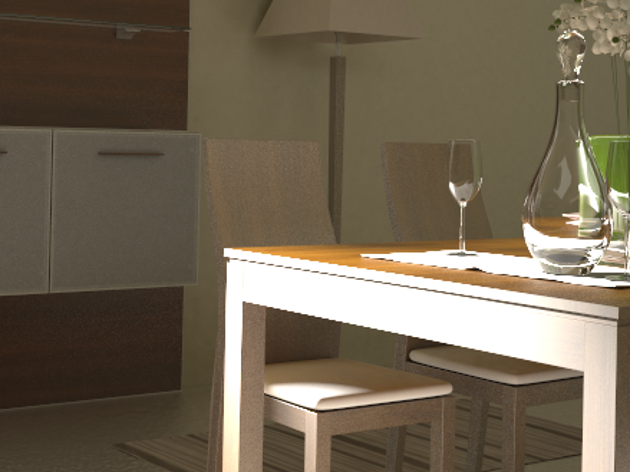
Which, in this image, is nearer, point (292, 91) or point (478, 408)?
point (478, 408)

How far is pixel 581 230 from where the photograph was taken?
7.23ft

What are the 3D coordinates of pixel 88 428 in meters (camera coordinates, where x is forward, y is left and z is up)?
(4.45, 0.79, -0.67)

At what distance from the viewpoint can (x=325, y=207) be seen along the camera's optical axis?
329 centimetres

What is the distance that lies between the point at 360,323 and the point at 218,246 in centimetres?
82

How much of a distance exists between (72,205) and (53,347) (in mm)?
664

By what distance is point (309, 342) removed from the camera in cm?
321

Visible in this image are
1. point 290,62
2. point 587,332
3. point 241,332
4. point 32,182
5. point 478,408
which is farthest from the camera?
point 290,62

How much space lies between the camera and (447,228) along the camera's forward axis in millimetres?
3541

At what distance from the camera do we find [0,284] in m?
4.26

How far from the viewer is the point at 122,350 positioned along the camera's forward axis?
4971 millimetres

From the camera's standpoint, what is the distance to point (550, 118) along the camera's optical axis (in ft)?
21.1

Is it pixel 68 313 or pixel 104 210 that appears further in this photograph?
pixel 68 313

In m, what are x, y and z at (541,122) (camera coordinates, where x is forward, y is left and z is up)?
(6.40, -1.12, 0.57)

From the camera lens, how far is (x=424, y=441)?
4447 mm

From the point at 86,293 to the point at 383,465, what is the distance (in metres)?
1.41

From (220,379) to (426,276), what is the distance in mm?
997

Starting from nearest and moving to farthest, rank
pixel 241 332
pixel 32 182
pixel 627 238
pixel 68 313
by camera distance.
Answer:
1. pixel 627 238
2. pixel 241 332
3. pixel 32 182
4. pixel 68 313

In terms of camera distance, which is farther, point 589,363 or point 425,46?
point 425,46

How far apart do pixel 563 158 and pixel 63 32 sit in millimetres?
2896

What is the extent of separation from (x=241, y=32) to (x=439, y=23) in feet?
3.70

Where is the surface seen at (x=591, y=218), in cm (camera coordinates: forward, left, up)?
(221, -47, 3)

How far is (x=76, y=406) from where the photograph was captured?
15.7 feet
